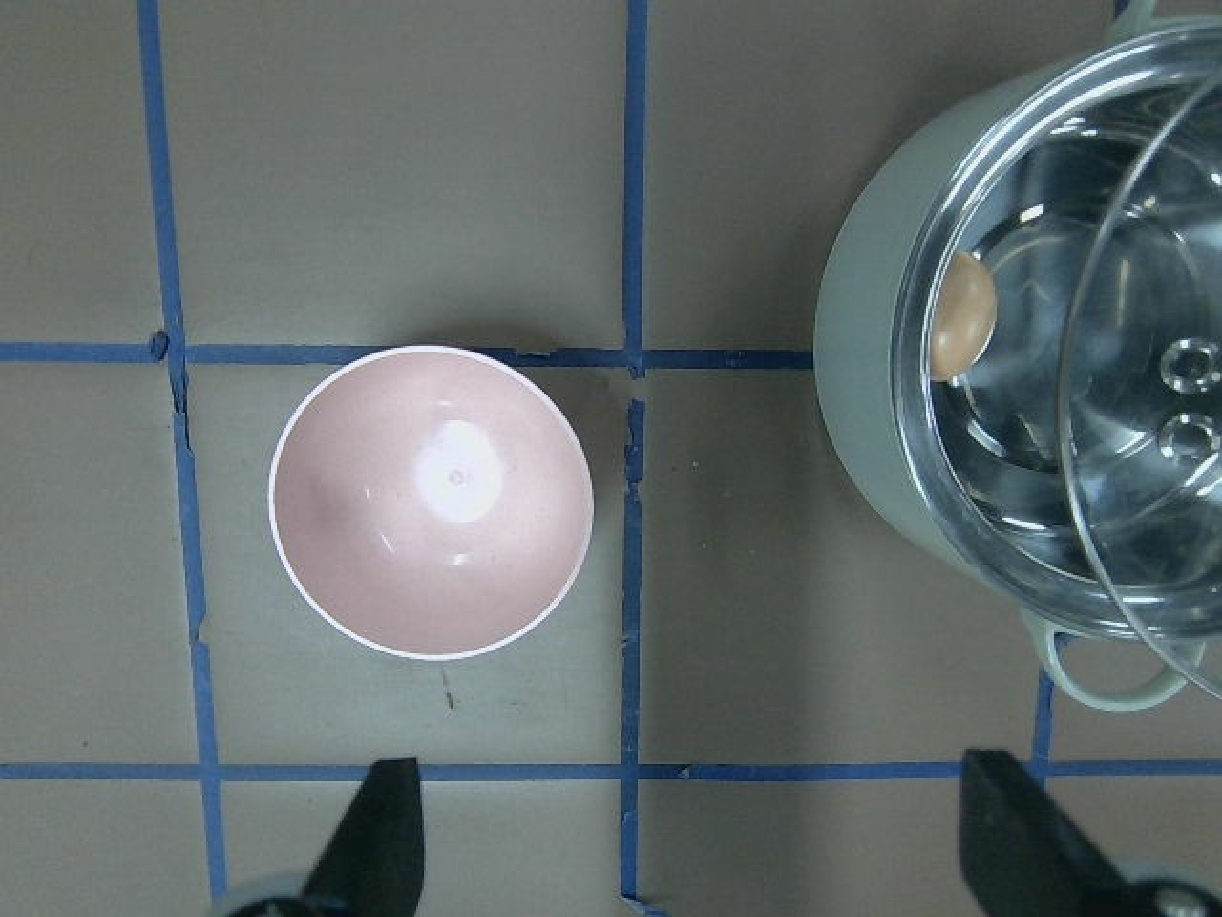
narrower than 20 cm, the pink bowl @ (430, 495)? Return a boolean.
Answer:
True
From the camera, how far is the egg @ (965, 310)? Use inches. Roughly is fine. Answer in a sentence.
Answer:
Relative to the camera, the egg @ (965, 310) sits at a depth of 16 in.
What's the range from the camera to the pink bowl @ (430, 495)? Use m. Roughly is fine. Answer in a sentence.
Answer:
The pink bowl @ (430, 495) lies at roughly 0.47 m from the camera.
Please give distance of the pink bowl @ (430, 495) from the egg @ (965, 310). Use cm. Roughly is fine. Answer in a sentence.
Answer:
The segment joining the pink bowl @ (430, 495) and the egg @ (965, 310) has a length of 28 cm.
